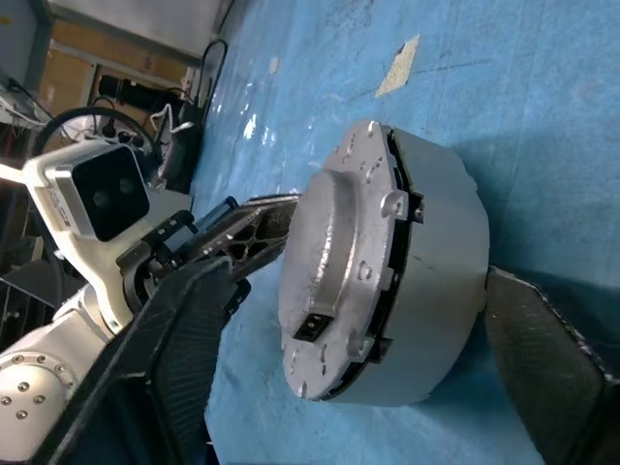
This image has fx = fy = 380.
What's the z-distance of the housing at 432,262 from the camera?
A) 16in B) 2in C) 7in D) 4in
D
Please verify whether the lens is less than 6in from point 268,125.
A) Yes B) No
B
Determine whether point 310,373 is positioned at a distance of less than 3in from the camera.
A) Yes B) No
B
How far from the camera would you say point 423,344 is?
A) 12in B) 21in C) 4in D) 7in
C
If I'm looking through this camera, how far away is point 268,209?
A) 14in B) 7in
B
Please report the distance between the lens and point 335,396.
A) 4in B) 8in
A
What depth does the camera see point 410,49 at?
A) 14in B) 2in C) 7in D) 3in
C
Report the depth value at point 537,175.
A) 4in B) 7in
A
